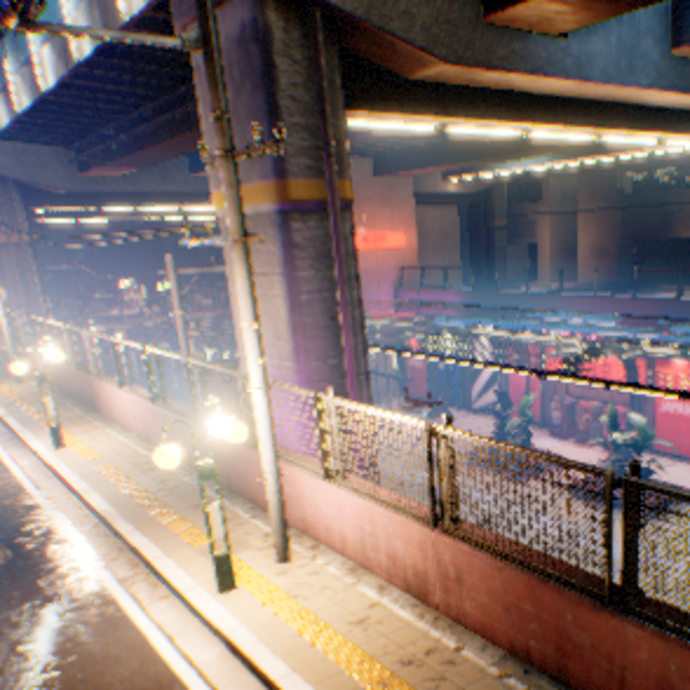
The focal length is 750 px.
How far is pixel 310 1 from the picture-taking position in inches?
532

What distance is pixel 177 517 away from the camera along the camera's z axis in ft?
41.1

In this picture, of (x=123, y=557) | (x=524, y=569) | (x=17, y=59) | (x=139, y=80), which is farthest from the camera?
(x=17, y=59)

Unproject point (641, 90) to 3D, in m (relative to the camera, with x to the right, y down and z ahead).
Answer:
(6.69, -5.58, 17.09)

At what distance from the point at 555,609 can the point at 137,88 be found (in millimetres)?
26754

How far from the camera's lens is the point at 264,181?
1422 cm

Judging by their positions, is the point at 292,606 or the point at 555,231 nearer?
the point at 292,606

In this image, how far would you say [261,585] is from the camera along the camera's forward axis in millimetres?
9479

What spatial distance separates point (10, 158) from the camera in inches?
1640

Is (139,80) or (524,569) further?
(139,80)

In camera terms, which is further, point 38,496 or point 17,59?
point 17,59

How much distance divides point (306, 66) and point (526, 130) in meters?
6.43

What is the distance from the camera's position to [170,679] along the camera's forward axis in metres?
7.89

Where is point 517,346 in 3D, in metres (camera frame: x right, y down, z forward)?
(8.88, 0.11, 37.97)

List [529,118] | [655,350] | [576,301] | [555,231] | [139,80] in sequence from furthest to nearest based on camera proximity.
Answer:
[555,231] → [576,301] → [139,80] → [655,350] → [529,118]

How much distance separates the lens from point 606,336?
34611mm

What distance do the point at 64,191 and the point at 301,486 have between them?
35.5 m

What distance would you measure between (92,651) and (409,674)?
3.89 meters

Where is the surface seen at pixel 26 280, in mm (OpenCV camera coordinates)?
(-15218, -2632, 42672)

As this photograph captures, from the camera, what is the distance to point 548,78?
15784mm

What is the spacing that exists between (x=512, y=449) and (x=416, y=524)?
2158mm

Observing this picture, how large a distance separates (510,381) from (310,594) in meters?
34.1

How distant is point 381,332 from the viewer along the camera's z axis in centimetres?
5129
